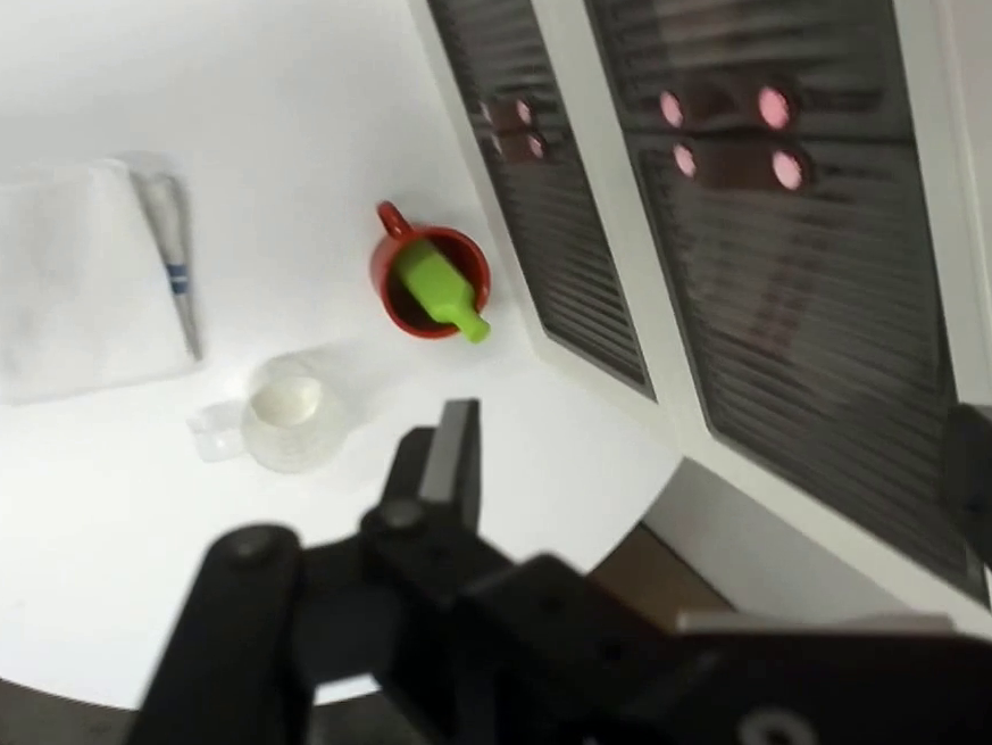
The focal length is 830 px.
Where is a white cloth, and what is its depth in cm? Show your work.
Location: (85, 316)
Endpoints: (56, 170), (101, 388)
Size in pixels = √((101 - 56)² + (388 - 170)²) = 223 px
Physical size ≈ 17.9 cm
Distance from the camera = focal length × physical size / size in pixels = 830 × 17.9 / 223 = 66.6 cm
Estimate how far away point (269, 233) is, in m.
0.71
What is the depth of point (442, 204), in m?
0.76
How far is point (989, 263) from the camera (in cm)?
27.3
